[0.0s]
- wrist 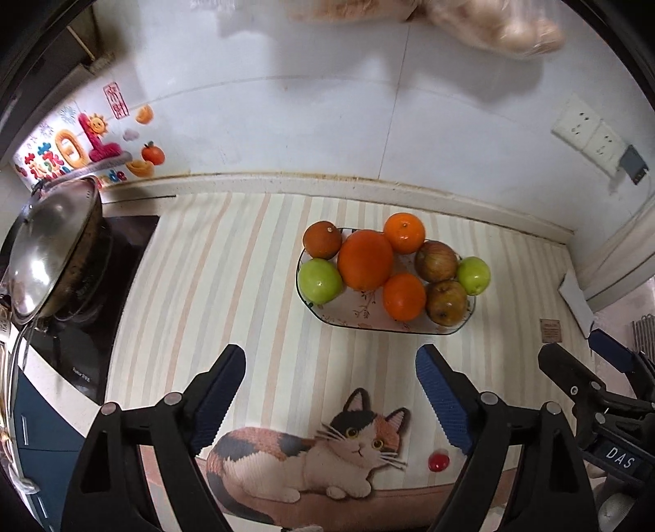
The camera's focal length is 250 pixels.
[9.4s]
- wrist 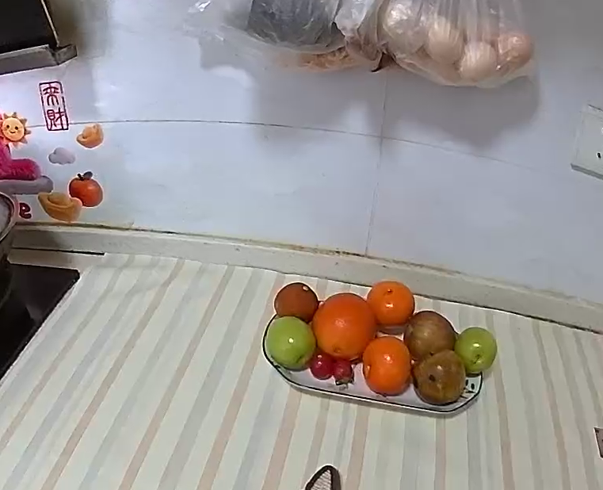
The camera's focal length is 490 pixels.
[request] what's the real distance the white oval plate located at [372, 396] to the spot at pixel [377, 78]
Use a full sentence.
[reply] A string stretched from the white oval plate located at [372, 396] to the spot at pixel [377, 78] would measure 392 millimetres.
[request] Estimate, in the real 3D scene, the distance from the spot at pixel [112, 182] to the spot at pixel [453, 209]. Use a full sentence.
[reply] The 3D distance between the spot at pixel [112, 182] and the spot at pixel [453, 209] comes to 515 millimetres.
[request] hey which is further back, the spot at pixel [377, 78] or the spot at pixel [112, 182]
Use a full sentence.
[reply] Comparing how far the spot at pixel [377, 78] and the spot at pixel [112, 182] are from the camera, the farther is the spot at pixel [112, 182].
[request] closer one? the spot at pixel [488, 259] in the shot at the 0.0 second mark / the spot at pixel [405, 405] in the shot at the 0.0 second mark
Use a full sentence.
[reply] For the spot at pixel [488, 259] in the shot at the 0.0 second mark versus the spot at pixel [405, 405] in the shot at the 0.0 second mark, closer to the camera is the spot at pixel [405, 405] in the shot at the 0.0 second mark.
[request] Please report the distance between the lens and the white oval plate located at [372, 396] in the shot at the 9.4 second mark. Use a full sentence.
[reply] The distance between the lens and the white oval plate located at [372, 396] in the shot at the 9.4 second mark is 548 millimetres.
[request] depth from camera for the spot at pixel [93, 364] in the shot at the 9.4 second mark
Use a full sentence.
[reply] The spot at pixel [93, 364] in the shot at the 9.4 second mark has a depth from the camera of 567 millimetres.
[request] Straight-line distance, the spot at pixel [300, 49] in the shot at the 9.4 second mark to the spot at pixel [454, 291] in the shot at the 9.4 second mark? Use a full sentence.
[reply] The estimated distance from the spot at pixel [454, 291] in the shot at the 9.4 second mark to the spot at pixel [300, 49] in the shot at the 9.4 second mark is 427 millimetres.
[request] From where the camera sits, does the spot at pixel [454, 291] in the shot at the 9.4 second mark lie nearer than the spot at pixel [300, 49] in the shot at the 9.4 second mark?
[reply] no
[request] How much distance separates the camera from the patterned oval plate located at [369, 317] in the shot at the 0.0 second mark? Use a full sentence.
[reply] The camera's distance to the patterned oval plate located at [369, 317] in the shot at the 0.0 second mark comes out to 350 millimetres.
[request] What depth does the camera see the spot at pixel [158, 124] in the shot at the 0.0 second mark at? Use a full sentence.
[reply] The camera's distance to the spot at pixel [158, 124] in the shot at the 0.0 second mark comes out to 308 millimetres.
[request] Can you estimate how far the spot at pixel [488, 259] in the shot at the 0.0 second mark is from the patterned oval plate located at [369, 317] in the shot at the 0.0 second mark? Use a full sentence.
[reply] The patterned oval plate located at [369, 317] in the shot at the 0.0 second mark and the spot at pixel [488, 259] in the shot at the 0.0 second mark sit about 273 millimetres from each other.
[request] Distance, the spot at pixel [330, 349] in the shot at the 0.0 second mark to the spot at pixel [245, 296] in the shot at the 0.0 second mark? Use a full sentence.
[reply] The real-world distance between the spot at pixel [330, 349] in the shot at the 0.0 second mark and the spot at pixel [245, 296] in the shot at the 0.0 second mark is approximately 154 millimetres.
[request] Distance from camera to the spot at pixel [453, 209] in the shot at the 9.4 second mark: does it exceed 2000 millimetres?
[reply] no
